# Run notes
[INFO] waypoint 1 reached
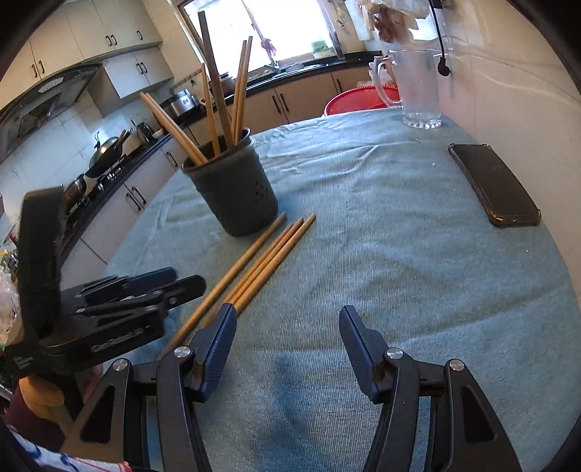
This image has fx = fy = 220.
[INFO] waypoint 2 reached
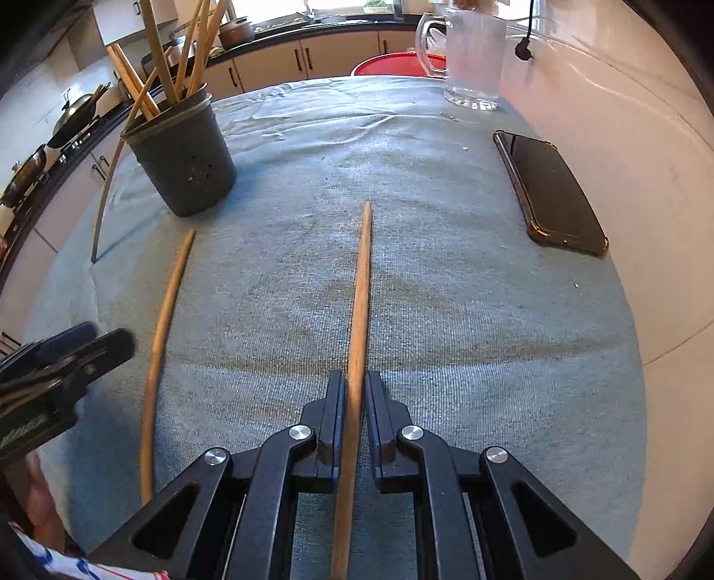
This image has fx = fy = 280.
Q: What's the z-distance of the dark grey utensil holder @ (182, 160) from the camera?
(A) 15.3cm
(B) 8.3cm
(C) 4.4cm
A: (A) 15.3cm
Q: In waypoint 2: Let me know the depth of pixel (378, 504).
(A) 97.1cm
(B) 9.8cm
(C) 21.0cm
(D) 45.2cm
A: (B) 9.8cm
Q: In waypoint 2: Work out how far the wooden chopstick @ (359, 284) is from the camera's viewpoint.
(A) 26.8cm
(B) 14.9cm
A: (B) 14.9cm
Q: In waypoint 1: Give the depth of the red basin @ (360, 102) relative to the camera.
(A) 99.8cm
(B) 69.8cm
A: (B) 69.8cm
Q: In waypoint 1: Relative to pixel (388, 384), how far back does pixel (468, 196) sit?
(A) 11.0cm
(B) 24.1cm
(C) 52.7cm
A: (A) 11.0cm
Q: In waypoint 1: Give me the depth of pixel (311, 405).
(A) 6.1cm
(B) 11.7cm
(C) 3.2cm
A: (B) 11.7cm
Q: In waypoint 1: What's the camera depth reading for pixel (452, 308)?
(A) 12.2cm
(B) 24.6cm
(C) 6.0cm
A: (A) 12.2cm
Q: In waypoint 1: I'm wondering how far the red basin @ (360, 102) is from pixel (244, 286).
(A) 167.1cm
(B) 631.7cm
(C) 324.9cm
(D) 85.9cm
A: (D) 85.9cm
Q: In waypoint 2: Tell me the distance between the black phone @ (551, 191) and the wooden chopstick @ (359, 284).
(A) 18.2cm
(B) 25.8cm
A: (A) 18.2cm
